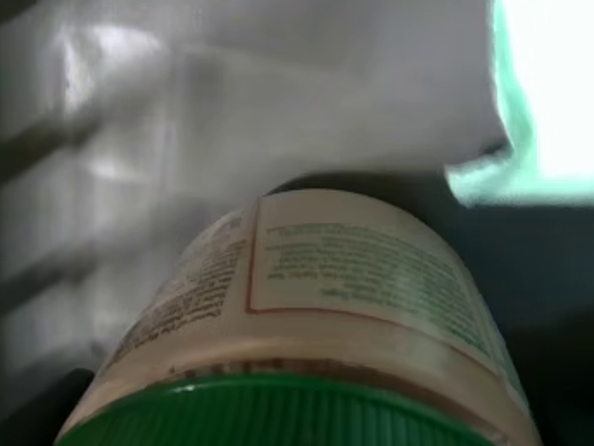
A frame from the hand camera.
1. Give me the range from the camera to point <527, 216>.
11.1 cm.
2. Quick one: point <66, 441> nearer the lens than point <271, 61>?
Yes.
3. Point <525, 57> — depth?
8.1 cm.
4. Please identify which of point <430, 83> and point <40, 172> is nearest the camera.
Point <430, 83>.
5. Now find how far point <525, 57> is from point <271, 61>.
4.9 cm.
6. Where along the depth axis is point <50, 391>, counting from the camera?
8.5 cm.
